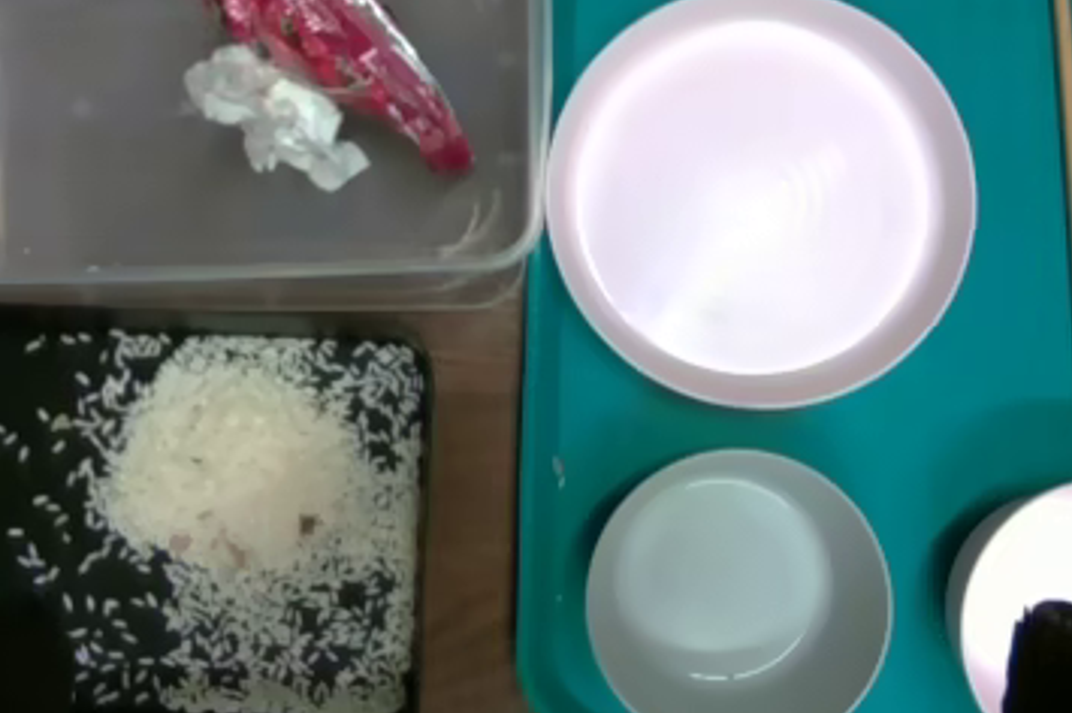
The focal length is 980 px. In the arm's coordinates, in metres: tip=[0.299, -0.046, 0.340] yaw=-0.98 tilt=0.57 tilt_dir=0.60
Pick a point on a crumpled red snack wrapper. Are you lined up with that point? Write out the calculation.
Crumpled red snack wrapper: at (330, 34)
Where the gripper would land: (542, 456)
Offset right in the image ~ -0.086 m
Offset up in the image ~ 0.167 m
Image right, in the arm's axes = (cos(yaw), sin(yaw)) = (cos(-0.98), sin(-0.98)) = (0.557, -0.830)
Image up, in the arm's axes = (-sin(yaw), cos(yaw)) = (0.830, 0.557)
Move = offset right * image right + offset up * image up = -0.086 * (0.557, -0.830) + 0.167 * (0.830, 0.557) = (0.091, 0.164) m
Goal = tip + move = (0.299, -0.046) + (0.091, 0.164) = (0.390, 0.118) m
Length of the move = sqrt(0.091**2 + 0.164**2) = 0.188 m
Lined up (within 0.02 m)? 0.188 >= 0.02, so no
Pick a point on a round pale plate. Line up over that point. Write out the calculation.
Round pale plate: at (762, 194)
Where the gripper would land: (542, 456)
Offset right in the image ~ 0.097 m
Offset up in the image ~ 0.118 m
Image right, in the arm's axes = (cos(yaw), sin(yaw)) = (cos(-0.98), sin(-0.98)) = (0.557, -0.830)
Image up, in the arm's axes = (-sin(yaw), cos(yaw)) = (0.830, 0.557)
Move = offset right * image right + offset up * image up = 0.097 * (0.557, -0.830) + 0.118 * (0.830, 0.557) = (0.152, -0.015) m
Goal = tip + move = (0.299, -0.046) + (0.152, -0.015) = (0.451, -0.061) m
Length of the move = sqrt(0.152**2 + (-0.015)**2) = 0.153 m
Lined up already (within 0.02 m)? 0.153 >= 0.02, so no
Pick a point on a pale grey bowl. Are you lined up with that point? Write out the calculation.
Pale grey bowl: at (738, 602)
Where the gripper would land: (542, 456)
Offset right in the image ~ 0.086 m
Offset up in the image ~ -0.062 m
Image right, in the arm's axes = (cos(yaw), sin(yaw)) = (cos(-0.98), sin(-0.98)) = (0.557, -0.830)
Image up, in the arm's axes = (-sin(yaw), cos(yaw)) = (0.830, 0.557)
Move = offset right * image right + offset up * image up = 0.086 * (0.557, -0.830) + (-0.062) * (0.830, 0.557) = (-0.004, -0.106) m
Goal = tip + move = (0.299, -0.046) + (-0.004, -0.106) = (0.295, -0.152) m
Length of the move = sqrt((-0.004)**2 + (-0.106)**2) = 0.106 m
Lined up (within 0.02 m)? 0.106 >= 0.02, so no
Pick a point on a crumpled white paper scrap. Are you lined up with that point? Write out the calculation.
Crumpled white paper scrap: at (276, 116)
Where the gripper would land: (542, 456)
Offset right in the image ~ -0.112 m
Offset up in the image ~ 0.140 m
Image right, in the arm's axes = (cos(yaw), sin(yaw)) = (cos(-0.98), sin(-0.98)) = (0.557, -0.830)
Image up, in the arm's axes = (-sin(yaw), cos(yaw)) = (0.830, 0.557)
Move = offset right * image right + offset up * image up = -0.112 * (0.557, -0.830) + 0.140 * (0.830, 0.557) = (0.054, 0.171) m
Goal = tip + move = (0.299, -0.046) + (0.054, 0.171) = (0.353, 0.125) m
Length of the move = sqrt(0.054**2 + 0.171**2) = 0.179 m
Lined up (within 0.02 m)? 0.179 >= 0.02, so no
